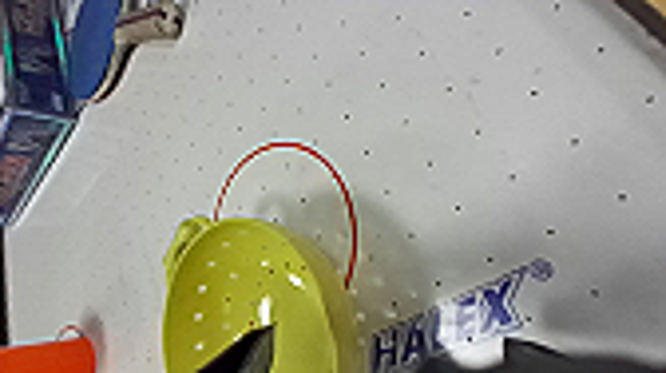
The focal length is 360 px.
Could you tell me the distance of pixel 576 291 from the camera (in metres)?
0.134

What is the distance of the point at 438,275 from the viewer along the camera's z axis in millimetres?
166

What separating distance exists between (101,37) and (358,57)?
13.50 inches

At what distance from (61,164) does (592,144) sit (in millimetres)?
568

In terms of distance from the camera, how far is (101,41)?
394 mm

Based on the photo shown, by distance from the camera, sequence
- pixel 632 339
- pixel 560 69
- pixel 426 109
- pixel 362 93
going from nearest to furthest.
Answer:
pixel 632 339, pixel 560 69, pixel 426 109, pixel 362 93

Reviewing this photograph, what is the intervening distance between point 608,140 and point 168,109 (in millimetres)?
320

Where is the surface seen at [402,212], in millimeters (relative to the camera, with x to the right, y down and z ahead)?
(35, 13, 180)

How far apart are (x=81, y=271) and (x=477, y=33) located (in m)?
0.459

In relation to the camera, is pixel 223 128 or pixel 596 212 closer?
pixel 596 212

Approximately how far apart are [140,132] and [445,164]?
306 millimetres

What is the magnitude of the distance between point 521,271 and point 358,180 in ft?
0.293

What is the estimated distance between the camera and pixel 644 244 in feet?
0.404

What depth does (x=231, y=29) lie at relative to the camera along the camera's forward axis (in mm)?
278

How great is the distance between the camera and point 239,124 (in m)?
0.262

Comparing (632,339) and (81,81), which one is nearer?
(632,339)

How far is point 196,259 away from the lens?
20.6 centimetres

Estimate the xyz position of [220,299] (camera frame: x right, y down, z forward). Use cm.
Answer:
(-6.9, 6.9, 21.9)

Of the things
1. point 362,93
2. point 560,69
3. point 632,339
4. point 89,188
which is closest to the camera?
point 632,339

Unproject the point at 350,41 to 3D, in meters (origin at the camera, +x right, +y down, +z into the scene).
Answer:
(0.011, -0.085, 0.210)

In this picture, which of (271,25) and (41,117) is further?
(41,117)

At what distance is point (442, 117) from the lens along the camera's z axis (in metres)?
0.172

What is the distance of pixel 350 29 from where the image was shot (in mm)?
210
